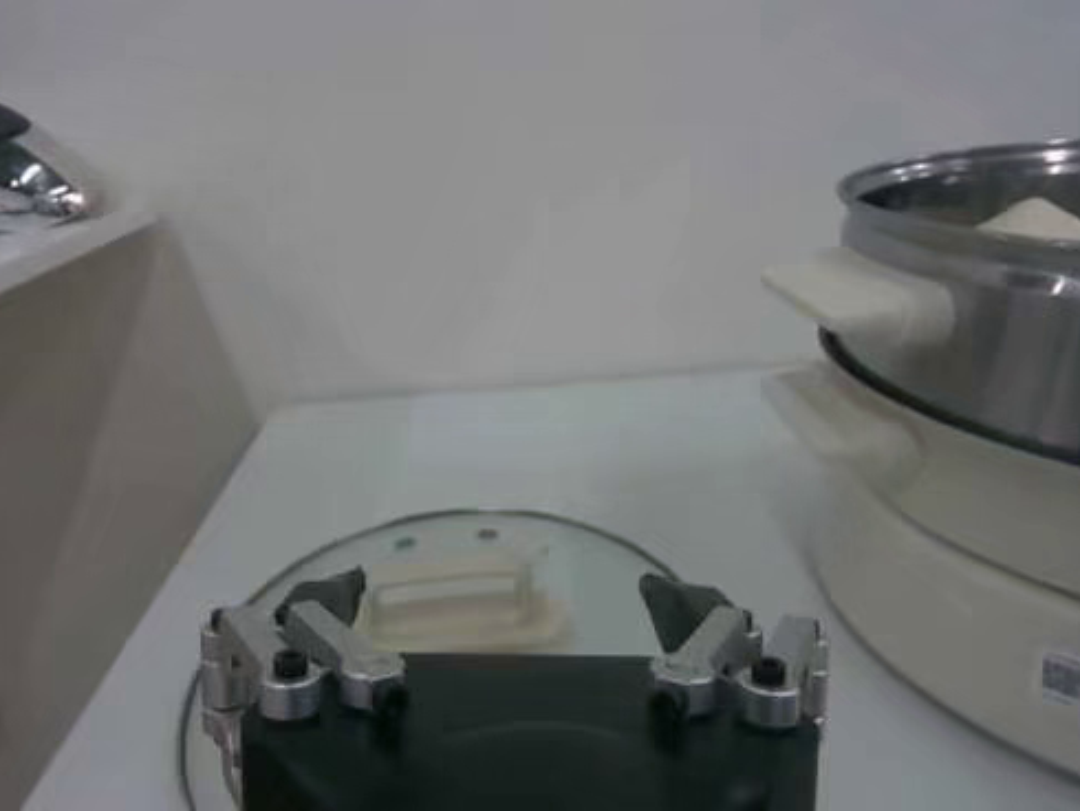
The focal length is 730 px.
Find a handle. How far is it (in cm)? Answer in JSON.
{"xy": [871, 303], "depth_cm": 27.6}
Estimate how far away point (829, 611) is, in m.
0.396
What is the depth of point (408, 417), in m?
0.660
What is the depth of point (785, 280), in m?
0.311
